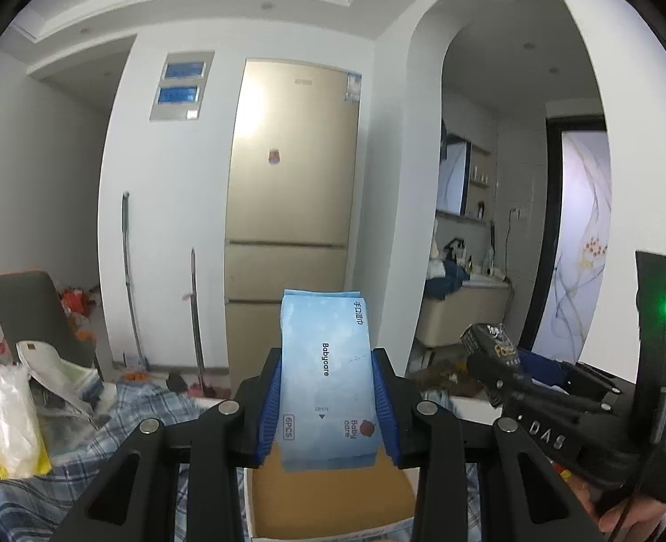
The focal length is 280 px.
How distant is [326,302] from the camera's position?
124 millimetres

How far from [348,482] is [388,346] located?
3.909 feet

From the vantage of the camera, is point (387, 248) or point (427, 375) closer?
point (387, 248)

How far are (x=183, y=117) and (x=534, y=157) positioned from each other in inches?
96.26

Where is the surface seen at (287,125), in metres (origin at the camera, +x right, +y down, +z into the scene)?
(-0.181, -0.595, 0.997)

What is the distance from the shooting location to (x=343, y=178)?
111.1cm

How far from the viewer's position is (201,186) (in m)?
1.385

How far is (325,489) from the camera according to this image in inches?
11.75

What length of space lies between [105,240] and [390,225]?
169.7 cm

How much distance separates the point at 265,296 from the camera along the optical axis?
3.706 feet

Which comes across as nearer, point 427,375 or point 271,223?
point 271,223

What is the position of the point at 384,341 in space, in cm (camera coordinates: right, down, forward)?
(28.3, 38.4, 145.0)

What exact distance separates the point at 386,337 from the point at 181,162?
1533mm

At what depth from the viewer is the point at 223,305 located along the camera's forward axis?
1.563 meters

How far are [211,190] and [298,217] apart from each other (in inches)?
26.65

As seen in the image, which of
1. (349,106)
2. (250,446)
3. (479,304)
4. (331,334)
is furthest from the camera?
(479,304)

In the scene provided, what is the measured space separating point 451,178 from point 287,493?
7.250ft

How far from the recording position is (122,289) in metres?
1.350

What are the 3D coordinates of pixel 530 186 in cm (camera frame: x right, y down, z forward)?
(151.8, -67.2, 163.8)

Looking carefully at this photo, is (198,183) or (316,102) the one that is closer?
(316,102)

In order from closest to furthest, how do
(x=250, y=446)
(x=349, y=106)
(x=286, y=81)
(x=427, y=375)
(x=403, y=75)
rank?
1. (x=250, y=446)
2. (x=286, y=81)
3. (x=349, y=106)
4. (x=403, y=75)
5. (x=427, y=375)

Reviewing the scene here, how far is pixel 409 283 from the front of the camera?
4.621ft

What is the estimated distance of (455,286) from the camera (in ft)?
4.677
